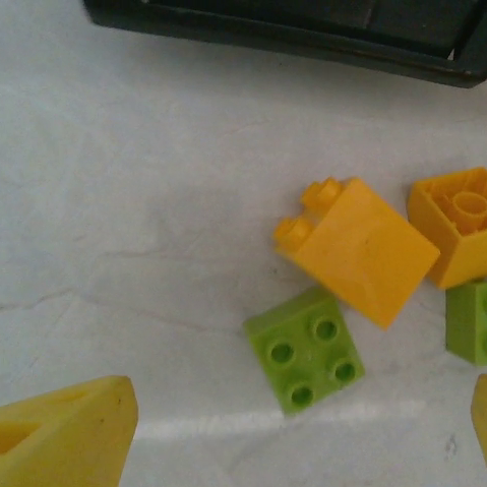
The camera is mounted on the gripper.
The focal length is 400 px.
- Would a 60mm advance of the gripper push its fingertips past the spot where they're even with the lime green brick located at (x=304, y=349)? Return a boolean.
= true
- Does the yellow brick located at (x=357, y=249) lie to the right of the claw here? Return a boolean.
= true
- Picture-wise, does getting the lime green brick located at (x=304, y=349) to the yellow brick located at (x=357, y=249) require moving it down or up?
= up
